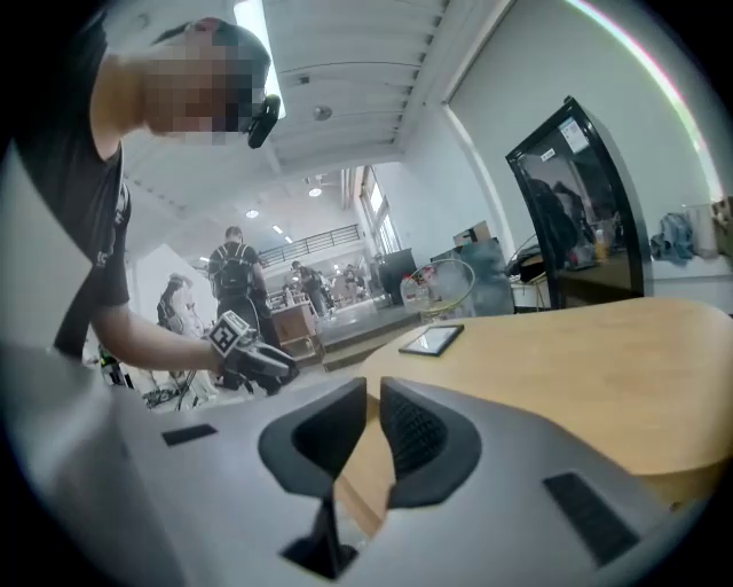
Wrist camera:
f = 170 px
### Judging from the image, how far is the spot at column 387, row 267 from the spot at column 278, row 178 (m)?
I get 2.228 m.

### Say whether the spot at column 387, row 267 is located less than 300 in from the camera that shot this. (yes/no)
Yes

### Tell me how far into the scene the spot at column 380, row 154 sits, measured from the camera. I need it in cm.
Approximately 244.1 cm.

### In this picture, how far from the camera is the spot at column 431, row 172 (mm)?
I'd say 2061 mm.

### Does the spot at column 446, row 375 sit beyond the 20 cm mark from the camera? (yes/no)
Yes

